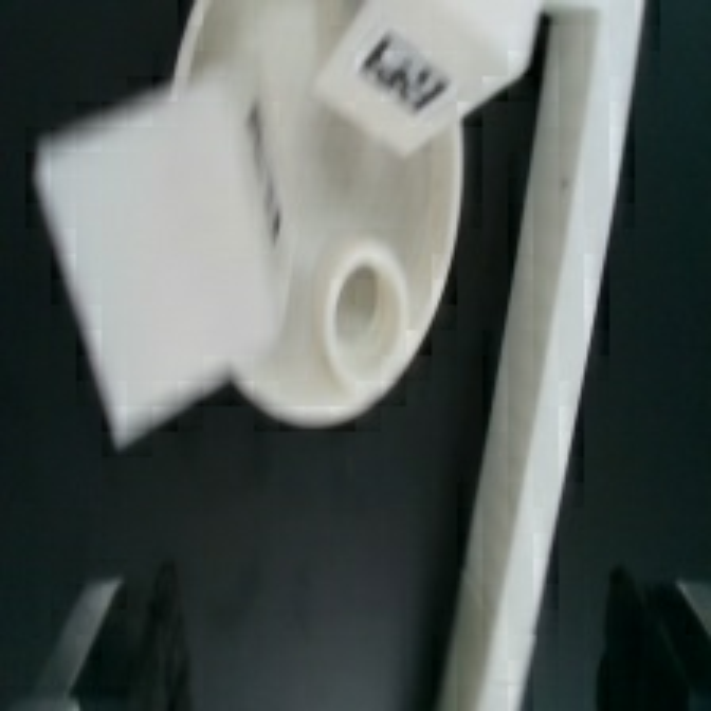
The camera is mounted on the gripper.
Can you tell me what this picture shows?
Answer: A slightly blurry view of white parts on a dark background, including a rounded piece with a round hollow collar, two blocky pieces with black markings, and a long bar, with dark gripper fingers at the bottom corners.
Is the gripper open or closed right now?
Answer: It's open
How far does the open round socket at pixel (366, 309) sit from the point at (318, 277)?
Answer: Approximately 2.2 cm.
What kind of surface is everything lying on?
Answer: A plain, dark surface
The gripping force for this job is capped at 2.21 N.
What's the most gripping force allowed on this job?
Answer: The gripping force is capped at 2.21 N.
